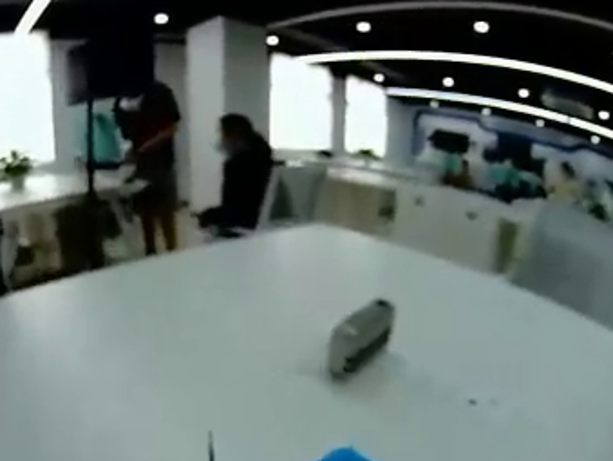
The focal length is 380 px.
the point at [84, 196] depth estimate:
1.88 metres
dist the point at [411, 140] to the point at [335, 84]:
1.52 metres
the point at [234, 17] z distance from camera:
3.76 metres
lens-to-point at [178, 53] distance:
4.48 metres
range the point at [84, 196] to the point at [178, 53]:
3.39 metres
